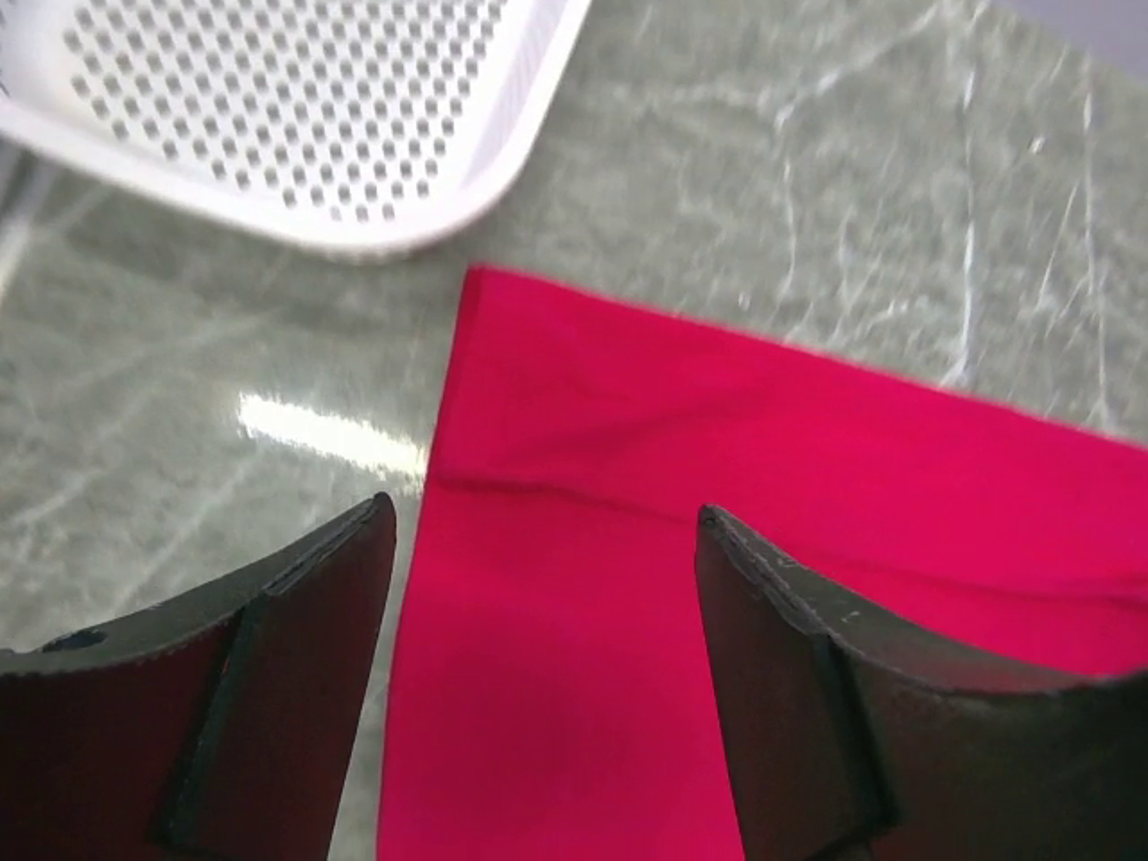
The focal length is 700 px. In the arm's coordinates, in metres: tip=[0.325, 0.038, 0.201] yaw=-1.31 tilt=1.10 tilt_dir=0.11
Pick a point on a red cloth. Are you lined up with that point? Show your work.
Red cloth: pixel (551, 721)
Going straight down, the gripper lands at: (449, 547)
Error right in the picture ≈ 0.050 m
Error up in the picture ≈ -0.079 m
Picture right, in the arm's axes = (cos(yaw), sin(yaw)) = (cos(-1.31), sin(-1.31)) = (0.258, -0.966)
Picture up, in the arm's axes = (-sin(yaw), cos(yaw)) = (0.966, 0.258)
Move = error right * picture right + error up * picture up = 0.050 * (0.258, -0.966) + (-0.079) * (0.966, 0.258) = (-0.063, -0.069) m
Goal = tip + move = (0.325, 0.038) + (-0.063, -0.069) = (0.262, -0.031) m
Distance to move = sqrt((-0.063)^2 + (-0.069)^2) = 0.093 m
Lined up (within 0.02 m)? 0.093 >= 0.02, so no
